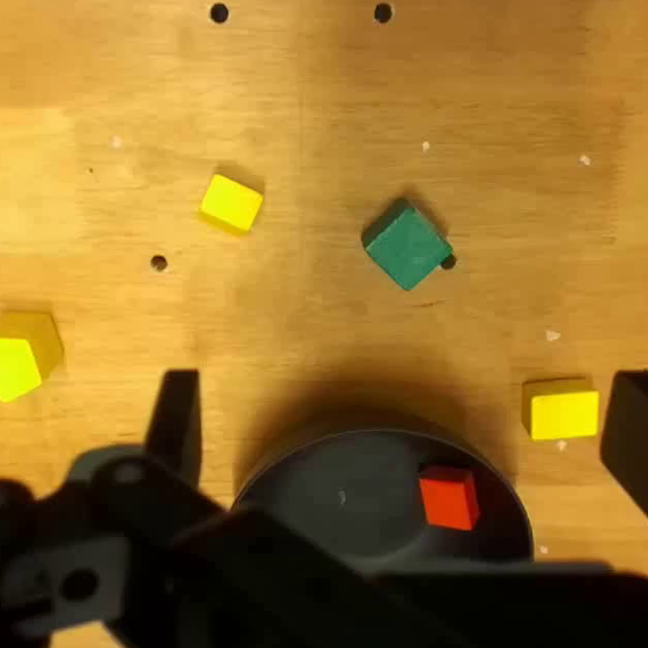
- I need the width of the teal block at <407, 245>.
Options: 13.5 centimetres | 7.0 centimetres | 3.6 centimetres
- 3.6 centimetres
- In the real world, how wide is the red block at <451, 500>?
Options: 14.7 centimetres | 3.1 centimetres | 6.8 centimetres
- 3.1 centimetres
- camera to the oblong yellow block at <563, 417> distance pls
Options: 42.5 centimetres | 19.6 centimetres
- 42.5 centimetres
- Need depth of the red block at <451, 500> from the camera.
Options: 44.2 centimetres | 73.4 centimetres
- 44.2 centimetres
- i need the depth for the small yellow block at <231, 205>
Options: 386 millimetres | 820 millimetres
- 386 millimetres
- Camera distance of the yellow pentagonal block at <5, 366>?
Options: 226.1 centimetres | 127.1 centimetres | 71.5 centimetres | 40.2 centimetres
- 40.2 centimetres
